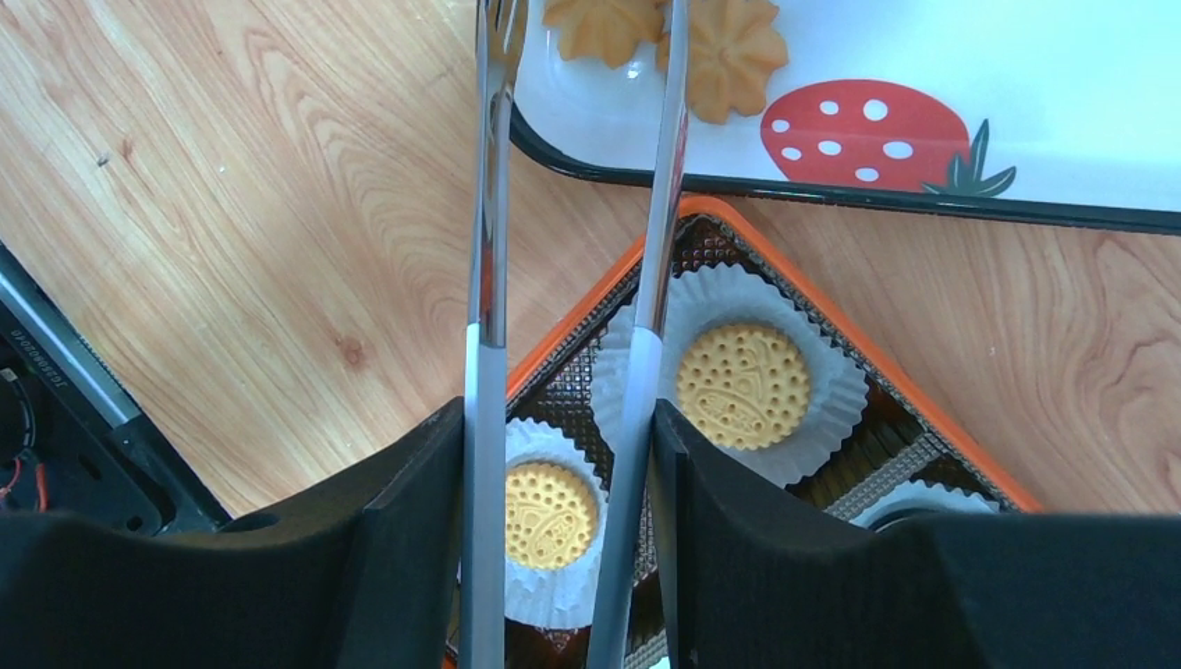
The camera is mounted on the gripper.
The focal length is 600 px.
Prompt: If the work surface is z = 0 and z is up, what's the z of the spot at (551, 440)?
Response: ~0.016 metres.

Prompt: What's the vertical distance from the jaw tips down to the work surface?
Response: ~0.092 metres.

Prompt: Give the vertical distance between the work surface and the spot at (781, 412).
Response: ~0.017 metres.

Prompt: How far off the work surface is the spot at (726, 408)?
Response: ~0.016 metres.

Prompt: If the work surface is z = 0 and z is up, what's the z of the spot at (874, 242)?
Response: ~0.000 metres.

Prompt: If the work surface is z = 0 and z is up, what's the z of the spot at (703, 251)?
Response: ~0.024 metres.

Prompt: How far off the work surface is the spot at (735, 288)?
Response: ~0.016 metres.

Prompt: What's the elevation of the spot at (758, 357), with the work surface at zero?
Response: ~0.015 metres.

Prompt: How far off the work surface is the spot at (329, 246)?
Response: ~0.000 metres.

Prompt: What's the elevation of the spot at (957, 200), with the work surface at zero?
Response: ~0.015 metres.

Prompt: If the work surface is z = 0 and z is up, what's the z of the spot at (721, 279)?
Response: ~0.019 metres.

